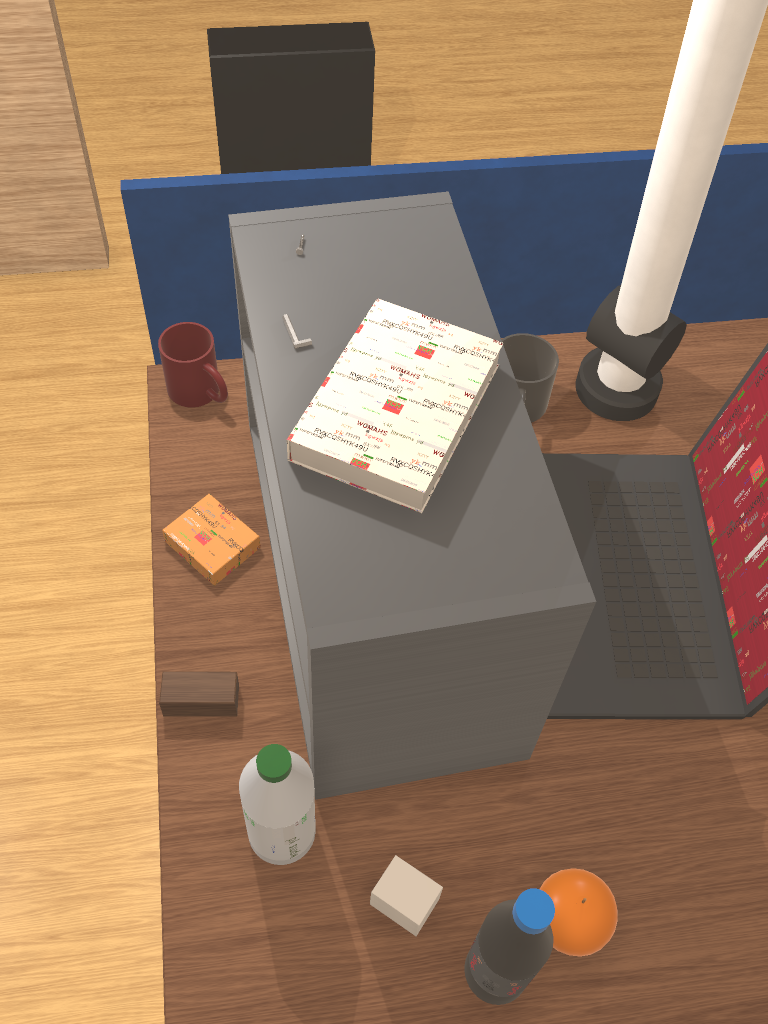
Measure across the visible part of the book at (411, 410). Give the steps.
Real span ≈ 12.7 cm
Edges: (332, 369), (461, 436)
Span in the image = √((461 − 332)² + (436 − 369)²) = 145 px
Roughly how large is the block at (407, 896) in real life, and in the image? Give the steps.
Real span ≈ 5.6 cm
Edges: (380, 878), (430, 912)
Span in the image = √((430 − 380)² + (912 − 878)²) = 60 px
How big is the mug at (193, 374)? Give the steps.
Real span ≈ 10.6 cm
Edges: (183, 322), (200, 405)
Span in the image = √((200 − 183)² + (405 − 322)²) = 85 px
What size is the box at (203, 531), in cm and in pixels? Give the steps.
Real span ≈ 9.1 cm
Edges: (183, 513), (240, 563)
Span in the image = √((240 − 183)² + (563 − 513)²) = 76 px
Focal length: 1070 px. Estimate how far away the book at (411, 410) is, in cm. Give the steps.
Distance = focal length × real span ÷ span in the image = 1070 × 12.7 ÷ 145 = 93.7 cm
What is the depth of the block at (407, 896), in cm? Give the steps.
Distance = focal length × real span ÷ span in the image = 1070 × 5.6 ÷ 60 = 99.9 cm
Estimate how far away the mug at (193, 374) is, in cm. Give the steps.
Distance = focal length × real span ÷ span in the image = 1070 × 10.6 ÷ 85 = 133.4 cm
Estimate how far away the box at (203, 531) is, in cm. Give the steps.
Distance = focal length × real span ÷ span in the image = 1070 × 9.1 ÷ 76 = 128.1 cm
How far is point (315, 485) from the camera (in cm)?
89.9
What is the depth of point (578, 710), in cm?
114.9
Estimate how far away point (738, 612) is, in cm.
118.9
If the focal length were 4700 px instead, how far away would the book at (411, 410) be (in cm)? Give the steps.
Distance = focal length × real span ÷ span in the image = 4700 × 12.7 ÷ 145 = 411.7 cm
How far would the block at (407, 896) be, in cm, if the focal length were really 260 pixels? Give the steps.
Distance = focal length × real span ÷ span in the image = 260 × 5.6 ÷ 60 = 24.3 cm
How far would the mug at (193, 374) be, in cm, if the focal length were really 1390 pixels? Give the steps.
Distance = focal length × real span ÷ span in the image = 1390 × 10.6 ÷ 85 = 173.3 cm
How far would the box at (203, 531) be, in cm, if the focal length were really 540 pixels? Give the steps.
Distance = focal length × real span ÷ span in the image = 540 × 9.1 ÷ 76 = 64.7 cm
